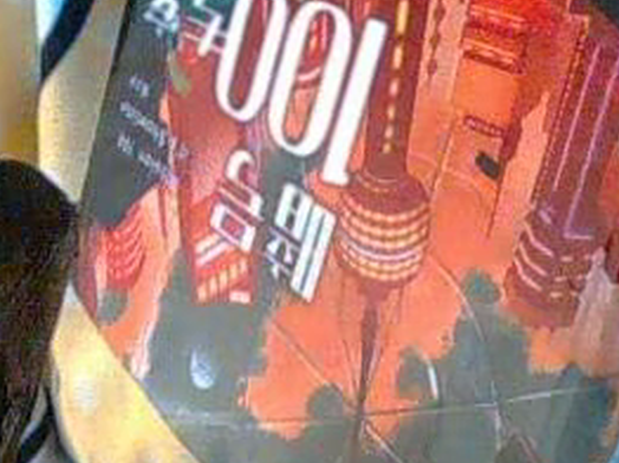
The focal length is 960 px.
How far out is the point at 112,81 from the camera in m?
0.200

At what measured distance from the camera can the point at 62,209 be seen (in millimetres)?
102

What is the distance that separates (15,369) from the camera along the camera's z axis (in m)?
0.085

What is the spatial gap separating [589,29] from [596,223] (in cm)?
2.0

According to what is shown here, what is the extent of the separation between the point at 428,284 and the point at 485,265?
0.010 meters

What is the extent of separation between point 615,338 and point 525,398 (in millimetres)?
14

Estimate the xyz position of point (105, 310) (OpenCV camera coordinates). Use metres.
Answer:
(-0.042, 0.016, 0.198)

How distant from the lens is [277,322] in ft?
0.483

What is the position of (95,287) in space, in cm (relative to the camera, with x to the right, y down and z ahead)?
(-4.4, 1.1, 20.1)

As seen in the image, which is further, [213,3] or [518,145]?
[213,3]

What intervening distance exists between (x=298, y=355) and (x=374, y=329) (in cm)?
1.9

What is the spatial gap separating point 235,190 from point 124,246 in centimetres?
4.4

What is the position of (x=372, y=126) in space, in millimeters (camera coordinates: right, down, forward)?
(8, -14, 127)

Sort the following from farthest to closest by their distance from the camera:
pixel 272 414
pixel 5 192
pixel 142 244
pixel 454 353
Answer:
pixel 142 244, pixel 272 414, pixel 454 353, pixel 5 192

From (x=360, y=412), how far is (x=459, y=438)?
0.018 meters

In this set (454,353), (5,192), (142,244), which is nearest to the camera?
(5,192)

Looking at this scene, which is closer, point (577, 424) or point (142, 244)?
point (577, 424)

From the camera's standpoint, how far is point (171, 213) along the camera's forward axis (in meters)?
0.176

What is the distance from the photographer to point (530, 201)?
104 mm

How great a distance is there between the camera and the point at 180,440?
0.174 m

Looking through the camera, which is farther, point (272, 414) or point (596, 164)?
point (272, 414)

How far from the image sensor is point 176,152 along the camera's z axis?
0.572 ft

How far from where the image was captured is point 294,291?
14.3 centimetres
